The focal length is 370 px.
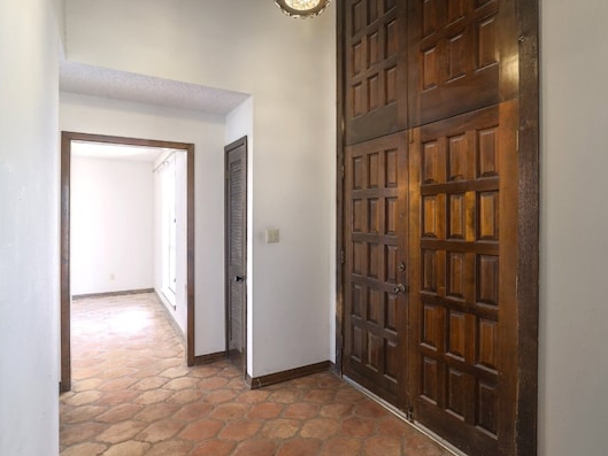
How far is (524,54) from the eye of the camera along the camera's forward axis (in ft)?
5.90

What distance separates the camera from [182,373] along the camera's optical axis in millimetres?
3548

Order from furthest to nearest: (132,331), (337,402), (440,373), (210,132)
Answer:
1. (132,331)
2. (210,132)
3. (337,402)
4. (440,373)

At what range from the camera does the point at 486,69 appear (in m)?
2.01

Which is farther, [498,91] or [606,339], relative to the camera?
[498,91]

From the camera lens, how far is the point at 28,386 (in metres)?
1.32

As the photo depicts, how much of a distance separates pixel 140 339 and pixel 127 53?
3.30 metres

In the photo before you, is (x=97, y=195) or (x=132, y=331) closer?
(x=132, y=331)

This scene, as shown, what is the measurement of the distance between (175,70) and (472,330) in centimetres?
287

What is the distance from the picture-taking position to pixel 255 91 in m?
3.25

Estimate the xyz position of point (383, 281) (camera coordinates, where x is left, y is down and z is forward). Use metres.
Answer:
(-0.62, 0.42, 2.80)

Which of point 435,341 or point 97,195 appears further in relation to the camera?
point 97,195

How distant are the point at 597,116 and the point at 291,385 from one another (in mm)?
2902

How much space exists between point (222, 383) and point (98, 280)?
4967 mm

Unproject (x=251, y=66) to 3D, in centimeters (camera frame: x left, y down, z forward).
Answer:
(45, -141, 324)

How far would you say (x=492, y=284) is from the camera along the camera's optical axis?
1987 mm

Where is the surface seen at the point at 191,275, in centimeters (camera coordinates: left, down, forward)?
(113, 48, 374)

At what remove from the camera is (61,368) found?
10.6 feet

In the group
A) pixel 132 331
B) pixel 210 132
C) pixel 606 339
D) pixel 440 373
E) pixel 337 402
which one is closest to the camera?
pixel 606 339

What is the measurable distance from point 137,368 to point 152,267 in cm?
412

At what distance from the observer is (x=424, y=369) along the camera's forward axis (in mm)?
2439

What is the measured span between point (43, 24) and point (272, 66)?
192cm

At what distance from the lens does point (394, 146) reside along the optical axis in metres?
2.67
